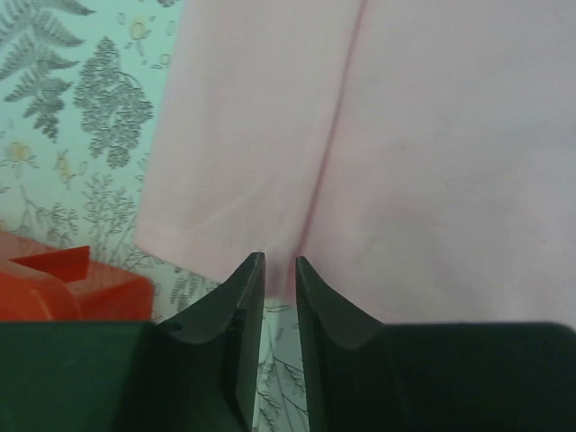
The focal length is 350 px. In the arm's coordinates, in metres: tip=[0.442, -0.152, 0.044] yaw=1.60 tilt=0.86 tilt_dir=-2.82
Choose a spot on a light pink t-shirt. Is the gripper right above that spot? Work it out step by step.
Light pink t-shirt: at (389, 141)
Going straight down, the gripper lands at: (296, 252)
Error right in the picture ≈ 0.044 m
Error up in the picture ≈ 0.053 m
Picture right, in the arm's axes = (cos(yaw), sin(yaw)) = (cos(1.60), sin(1.60)) = (-0.029, 1.000)
Picture up, in the arm's axes = (-sin(yaw), cos(yaw)) = (-1.000, -0.029)
Move = error right × picture right + error up × picture up = 0.044 × (-0.029, 1.000) + 0.053 × (-1.000, -0.029) = (-0.054, 0.042) m
New position = tip + move = (0.442, -0.152) + (-0.054, 0.042) = (0.388, -0.110) m
Distance to move = √((-0.054)² + 0.042²) = 0.068 m
Lined up (within 0.02 m)? 0.068 ≥ 0.02, so no
